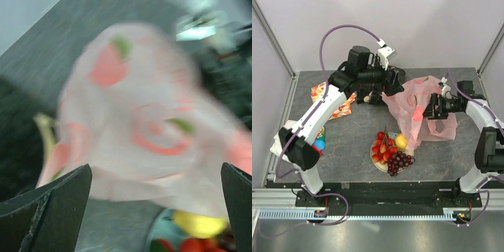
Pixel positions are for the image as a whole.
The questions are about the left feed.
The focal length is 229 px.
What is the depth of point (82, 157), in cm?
33.0
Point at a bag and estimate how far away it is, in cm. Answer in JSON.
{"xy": [143, 116], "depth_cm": 30.0}
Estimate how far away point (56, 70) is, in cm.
50.2
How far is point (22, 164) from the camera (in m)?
0.357
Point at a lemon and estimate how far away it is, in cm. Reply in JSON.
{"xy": [198, 224], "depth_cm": 37.9}
